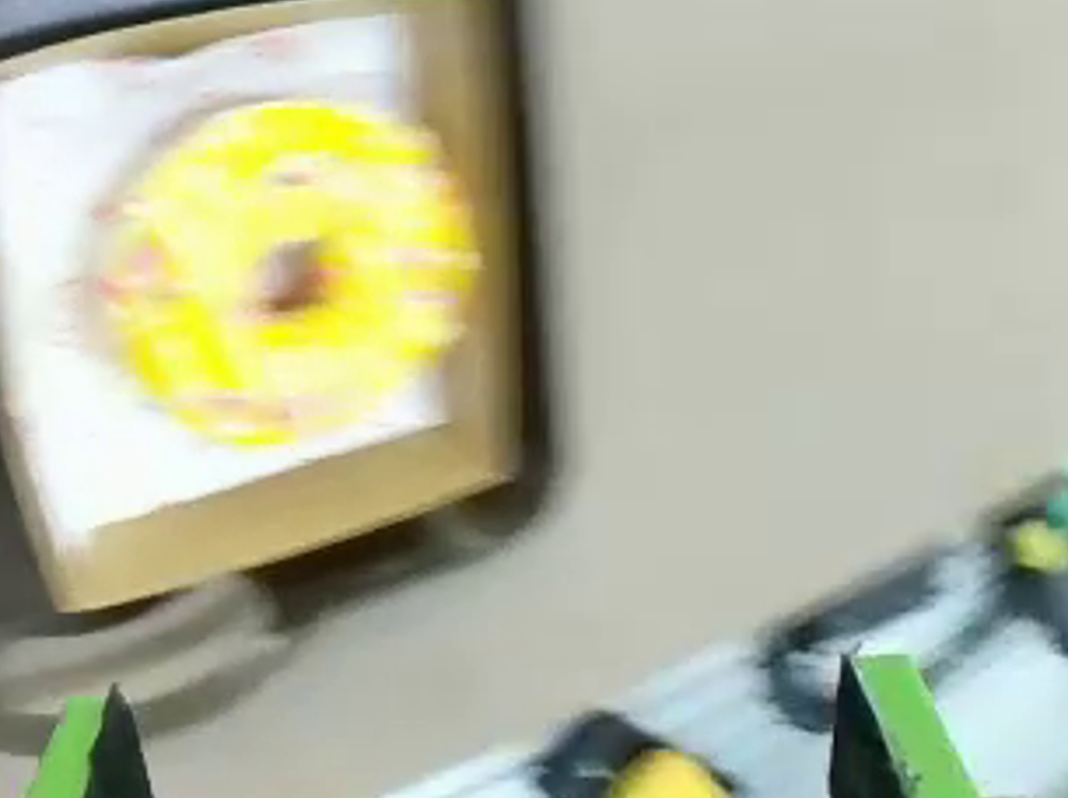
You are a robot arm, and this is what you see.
<question>The yellow donut: how wide (metres)?</question>
<answer>0.10</answer>
<question>How far into the scene is the brown cardboard box at column 274, row 519, counting from the camera (metres)?</question>
<answer>0.35</answer>
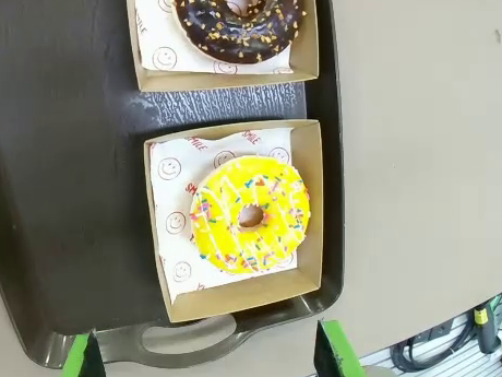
<question>How far into the scene is the dark donut at column 250, row 38, counting from the camera (metres)?</question>
<answer>0.25</answer>
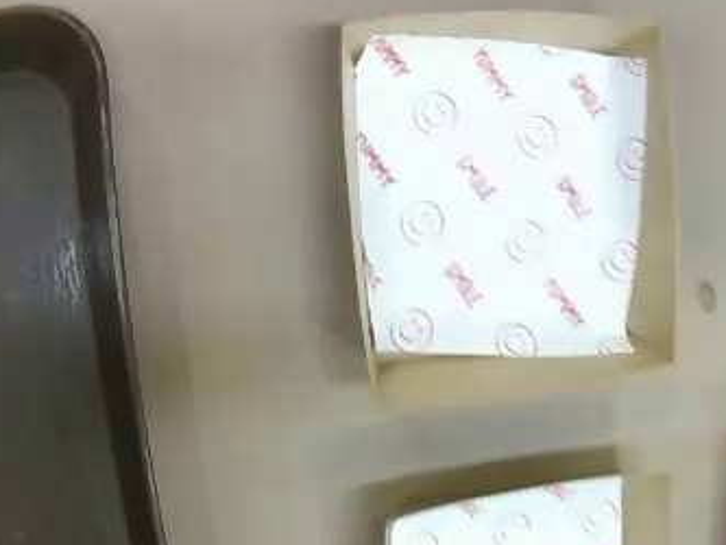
<question>How far into the scene is the cardboard box at column 410, row 382, counting from the camera (metres)?</question>
<answer>0.32</answer>
